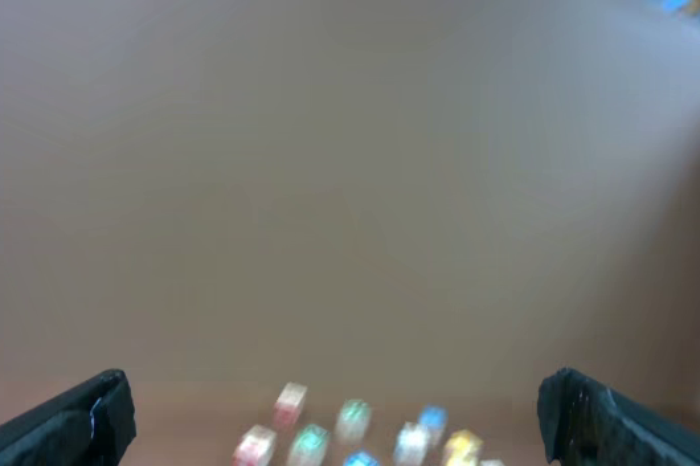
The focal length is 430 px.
[request] For the next grasp on the cream oval-marked cube seen at x=253, y=454, shift left or shift right?
[reply] left
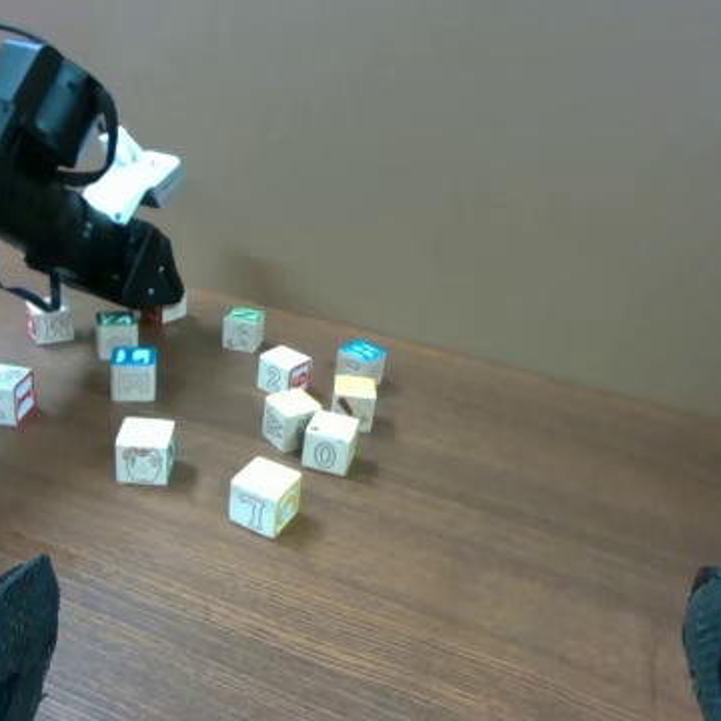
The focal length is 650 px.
[request] For the next grasp on the cream oval-marked cube seen at x=261, y=503, shift left or shift right?
[reply] left
